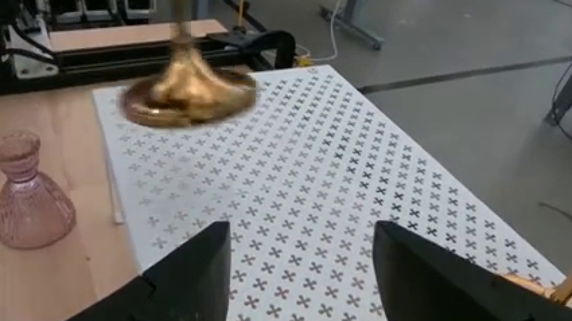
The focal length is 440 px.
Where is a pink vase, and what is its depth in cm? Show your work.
Pixel: (35, 216)
Endpoints: (26, 132), (38, 247)
Apparent size = √((38 − 26)² + (247 − 132)²) = 116 px
True size ≈ 10.1 cm
Depth = focal length × true size / apparent size = 440 × 10.1 / 116 = 38.3 cm
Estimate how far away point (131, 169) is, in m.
0.268
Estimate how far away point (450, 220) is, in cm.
26.5
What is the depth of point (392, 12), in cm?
347.3
